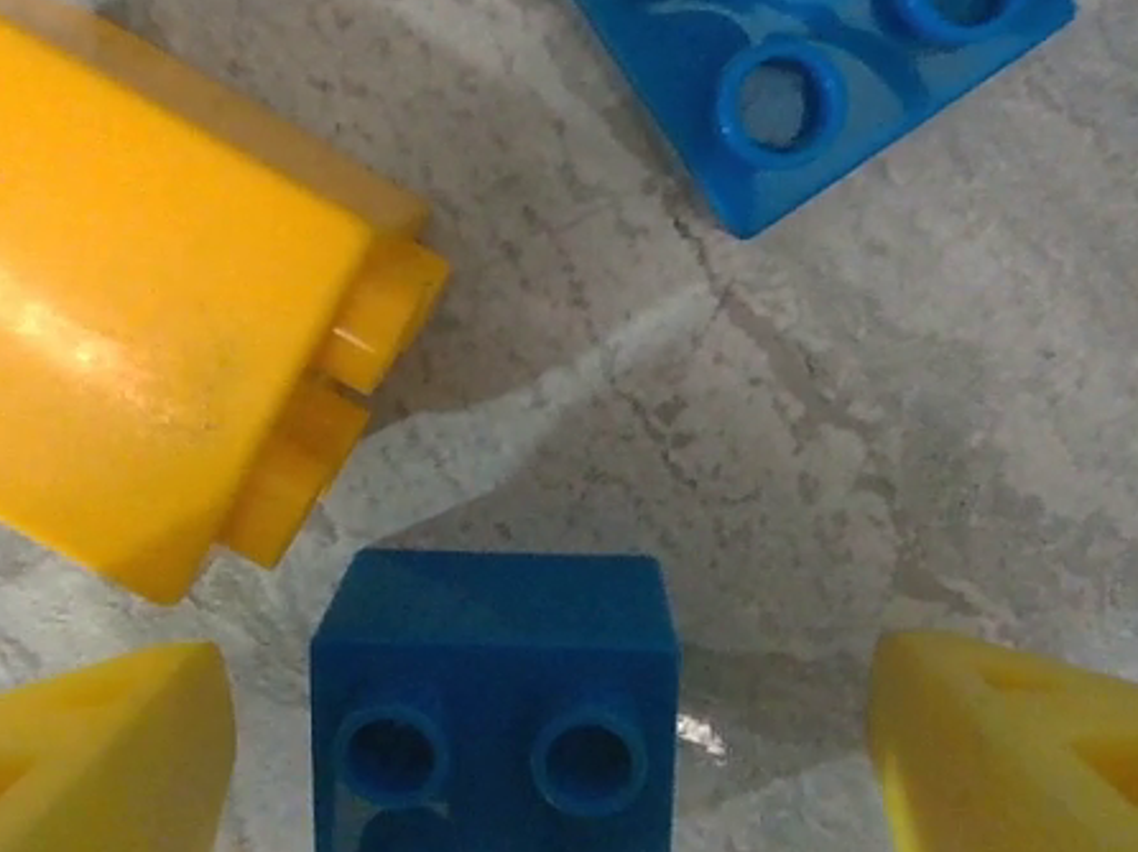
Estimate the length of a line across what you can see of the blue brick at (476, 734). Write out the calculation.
True size ≈ 3.1 cm
Edge pixels: (312, 734), (677, 734)
Size in the image = 677 - 312 = 365 px
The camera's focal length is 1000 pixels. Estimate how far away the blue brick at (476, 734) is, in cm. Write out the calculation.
Depth = focal length · true size / size in the image = 1000 · 3.1 / 365 = 8.5 cm
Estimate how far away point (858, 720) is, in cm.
10.4
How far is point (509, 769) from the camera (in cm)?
8.5
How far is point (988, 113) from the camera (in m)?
0.094
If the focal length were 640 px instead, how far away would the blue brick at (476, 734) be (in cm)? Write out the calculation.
Depth = focal length · true size / size in the image = 640 · 3.1 / 365 = 5.4 cm
